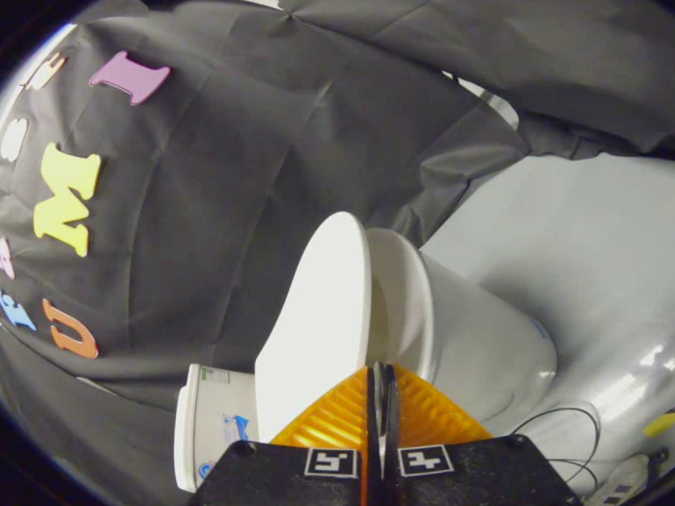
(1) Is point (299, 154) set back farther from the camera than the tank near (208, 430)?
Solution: Yes.
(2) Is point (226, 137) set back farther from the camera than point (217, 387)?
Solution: Yes.
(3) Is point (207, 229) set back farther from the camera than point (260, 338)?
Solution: No.
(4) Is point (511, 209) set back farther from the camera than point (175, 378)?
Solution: No.
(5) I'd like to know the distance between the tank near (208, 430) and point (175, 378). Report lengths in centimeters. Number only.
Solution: 95.5
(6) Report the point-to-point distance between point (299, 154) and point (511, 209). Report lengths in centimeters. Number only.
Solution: 70.9
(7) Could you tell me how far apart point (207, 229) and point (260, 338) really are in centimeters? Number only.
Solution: 60.0
